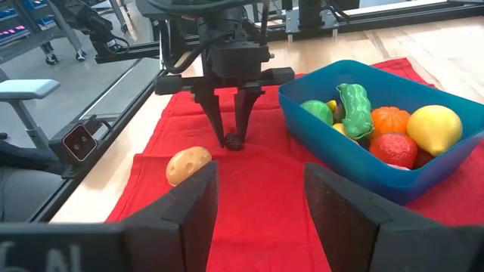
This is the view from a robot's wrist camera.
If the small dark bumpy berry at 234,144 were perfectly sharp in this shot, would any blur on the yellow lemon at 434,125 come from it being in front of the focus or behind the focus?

in front of the focus

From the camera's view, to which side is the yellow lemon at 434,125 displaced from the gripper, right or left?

right

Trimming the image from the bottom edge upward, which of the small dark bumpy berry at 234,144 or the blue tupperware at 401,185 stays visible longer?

the small dark bumpy berry

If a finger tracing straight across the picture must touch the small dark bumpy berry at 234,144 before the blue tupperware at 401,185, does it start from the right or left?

left

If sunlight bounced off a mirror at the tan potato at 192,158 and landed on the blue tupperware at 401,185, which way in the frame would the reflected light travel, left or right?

right

